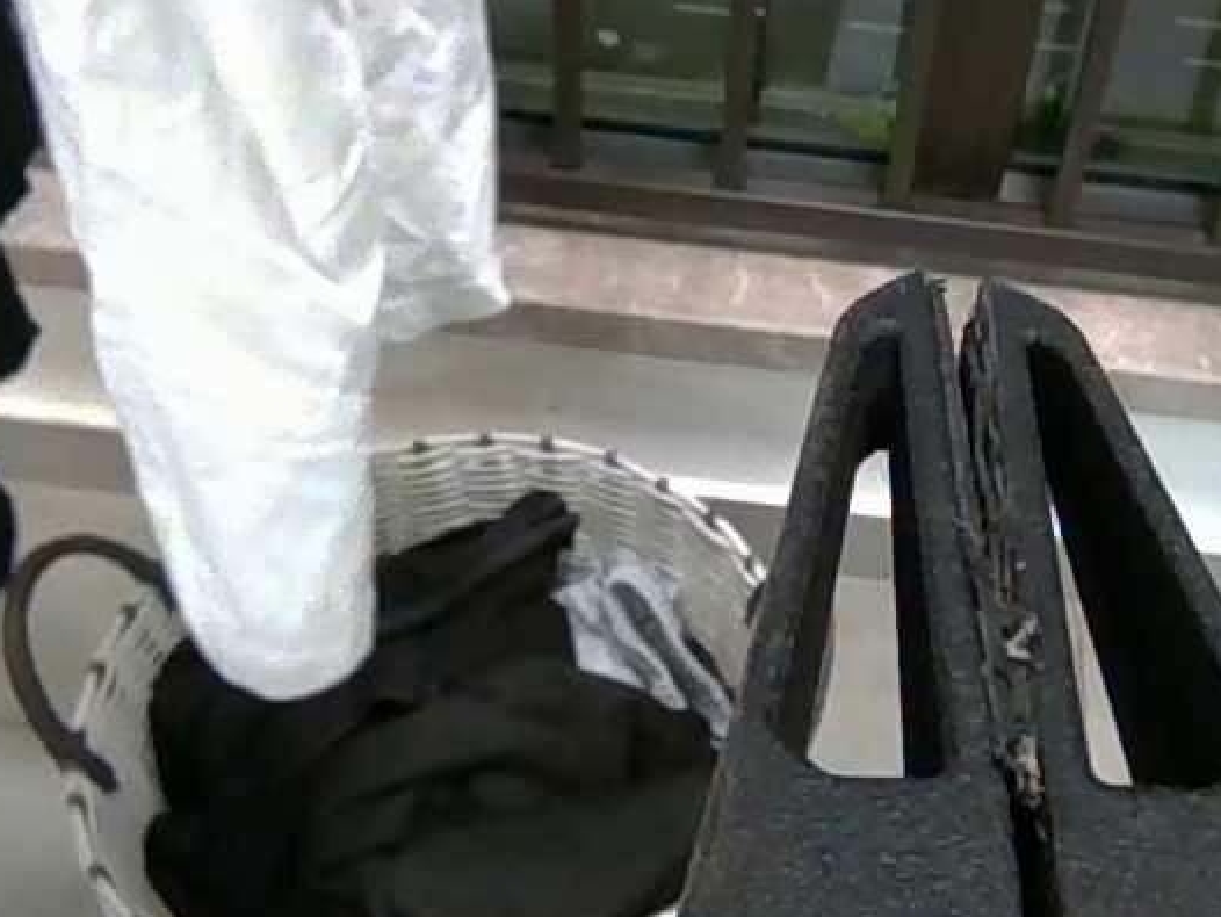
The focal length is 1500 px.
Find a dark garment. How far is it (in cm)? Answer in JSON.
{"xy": [423, 829], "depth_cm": 75.3}
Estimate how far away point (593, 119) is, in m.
1.152
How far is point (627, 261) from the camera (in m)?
1.146
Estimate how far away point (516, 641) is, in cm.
85.0
